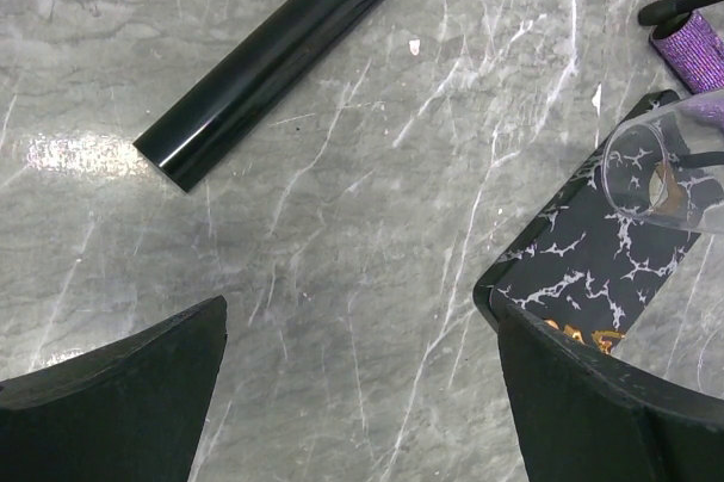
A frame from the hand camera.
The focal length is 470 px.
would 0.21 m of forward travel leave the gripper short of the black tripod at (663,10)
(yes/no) Yes.
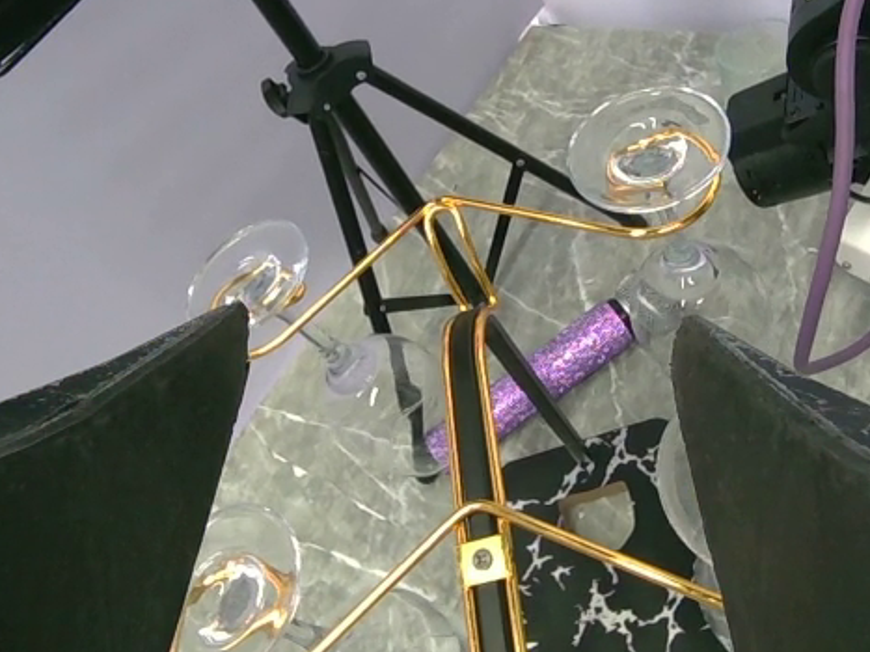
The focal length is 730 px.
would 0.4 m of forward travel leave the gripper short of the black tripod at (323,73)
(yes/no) No.
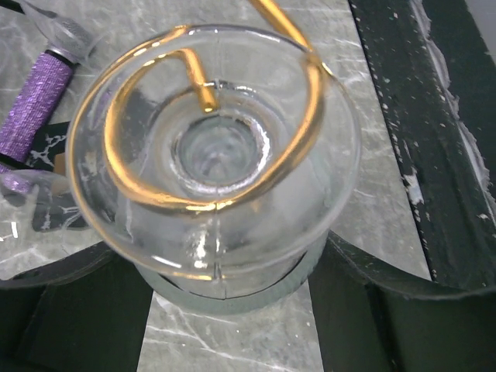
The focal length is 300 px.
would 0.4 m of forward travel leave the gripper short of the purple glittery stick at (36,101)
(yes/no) No.
